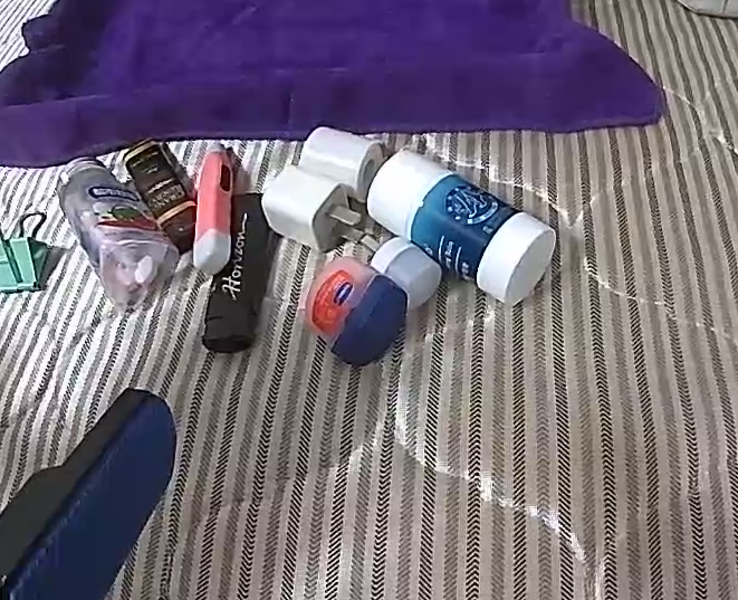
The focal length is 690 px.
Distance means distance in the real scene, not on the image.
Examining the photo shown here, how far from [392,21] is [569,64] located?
0.426 ft

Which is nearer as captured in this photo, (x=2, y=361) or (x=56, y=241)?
(x=2, y=361)

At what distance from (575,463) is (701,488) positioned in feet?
0.158

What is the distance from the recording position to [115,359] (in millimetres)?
293

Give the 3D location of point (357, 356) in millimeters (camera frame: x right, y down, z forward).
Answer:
(-4, 22, 266)

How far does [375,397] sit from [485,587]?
8.4 centimetres

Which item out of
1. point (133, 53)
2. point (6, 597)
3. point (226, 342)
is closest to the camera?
point (6, 597)

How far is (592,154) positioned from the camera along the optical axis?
1.028 feet

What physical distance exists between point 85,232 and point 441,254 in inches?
6.26

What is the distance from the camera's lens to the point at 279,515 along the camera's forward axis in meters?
0.244

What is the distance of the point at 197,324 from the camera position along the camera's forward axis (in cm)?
29.7

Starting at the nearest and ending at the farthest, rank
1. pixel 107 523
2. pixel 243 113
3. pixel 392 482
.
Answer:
pixel 107 523
pixel 392 482
pixel 243 113

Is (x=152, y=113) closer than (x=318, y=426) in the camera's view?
No

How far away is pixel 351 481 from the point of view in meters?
0.247

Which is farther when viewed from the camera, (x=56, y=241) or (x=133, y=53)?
(x=133, y=53)

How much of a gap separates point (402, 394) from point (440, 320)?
0.037m

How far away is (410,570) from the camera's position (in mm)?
227

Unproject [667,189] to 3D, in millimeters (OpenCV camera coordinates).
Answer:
(139, -50, 296)

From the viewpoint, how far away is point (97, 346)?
298 mm

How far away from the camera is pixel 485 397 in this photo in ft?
0.844

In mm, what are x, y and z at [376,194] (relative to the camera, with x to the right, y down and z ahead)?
(3, -44, 286)

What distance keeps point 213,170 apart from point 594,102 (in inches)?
7.49

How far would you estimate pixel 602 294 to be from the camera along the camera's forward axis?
27.4 centimetres
